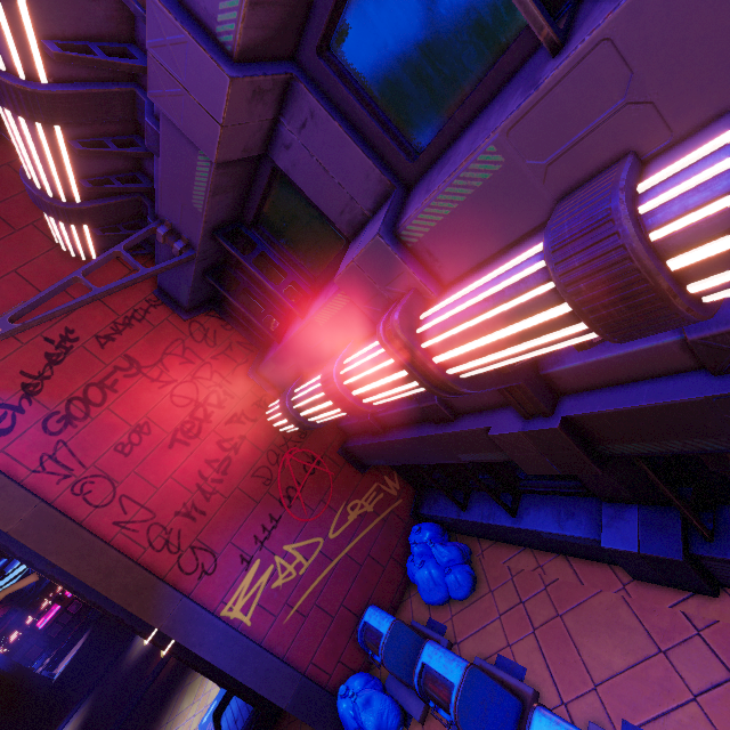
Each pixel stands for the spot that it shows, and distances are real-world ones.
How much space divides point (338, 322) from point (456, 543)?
5.26m

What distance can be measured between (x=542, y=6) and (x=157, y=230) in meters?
4.72

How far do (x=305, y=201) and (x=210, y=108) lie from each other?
1.45m

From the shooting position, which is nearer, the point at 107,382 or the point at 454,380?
the point at 454,380

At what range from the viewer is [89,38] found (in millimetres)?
3395

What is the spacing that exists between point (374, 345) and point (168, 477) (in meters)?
4.68

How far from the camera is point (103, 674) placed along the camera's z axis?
778 inches

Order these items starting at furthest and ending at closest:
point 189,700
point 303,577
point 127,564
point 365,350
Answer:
point 189,700 > point 303,577 > point 127,564 > point 365,350

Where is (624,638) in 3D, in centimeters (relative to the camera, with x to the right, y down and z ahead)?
(317, 333, 445)

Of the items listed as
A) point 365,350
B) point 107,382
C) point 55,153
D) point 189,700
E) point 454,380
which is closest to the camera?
point 454,380

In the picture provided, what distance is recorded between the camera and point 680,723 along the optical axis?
12.0 feet

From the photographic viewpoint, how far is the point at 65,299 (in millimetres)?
6074

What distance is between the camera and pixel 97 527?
18.2 feet

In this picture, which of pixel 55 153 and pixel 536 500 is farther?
pixel 536 500

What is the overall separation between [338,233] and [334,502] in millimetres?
5341

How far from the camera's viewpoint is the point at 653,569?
4.39 m

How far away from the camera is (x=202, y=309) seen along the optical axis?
278 inches

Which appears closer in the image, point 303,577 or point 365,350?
point 365,350

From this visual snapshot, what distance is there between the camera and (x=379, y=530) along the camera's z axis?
7734 millimetres

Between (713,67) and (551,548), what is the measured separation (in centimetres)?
613

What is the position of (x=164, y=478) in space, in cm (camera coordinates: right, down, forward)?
(-336, 190, 612)

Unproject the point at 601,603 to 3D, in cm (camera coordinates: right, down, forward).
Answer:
(317, 320, 489)

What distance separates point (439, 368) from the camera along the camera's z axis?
10.0 feet
